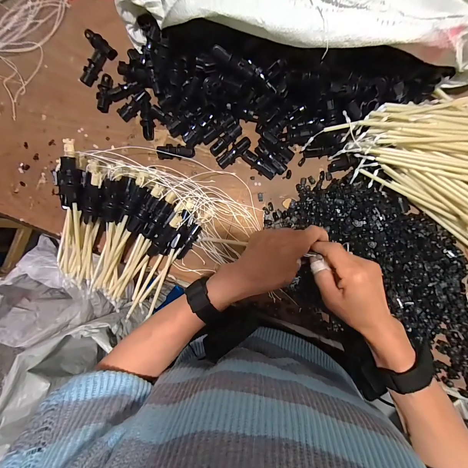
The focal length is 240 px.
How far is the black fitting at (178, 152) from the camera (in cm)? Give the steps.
Edge pixels: (156, 152), (195, 151)
Real span: about 6.9 cm
Apparent span = sqrt((195 - 156)^2 + (152 - 151)^2) = 39 px
Distance from the camera = focal length * real span / apparent span = 240 * 6.9 / 39 = 42.5 cm
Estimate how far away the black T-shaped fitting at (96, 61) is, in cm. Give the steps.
Edge pixels: (108, 44), (79, 79)
Real span: about 8.8 cm
Apparent span = sqrt((108 - 79)^2 + (79 - 44)^2) = 45 px
Distance from the camera = focal length * real span / apparent span = 240 * 8.8 / 45 = 46.9 cm
